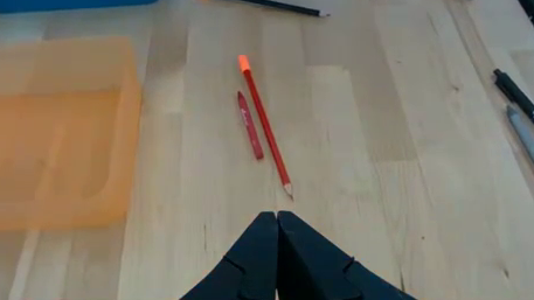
Question: For a student exercise: find the displacement, in the gripper frame, from the fingertips to the black pen seen at 505,84.
Answer: It's 27 cm to the right, 0 cm up and 32 cm forward.

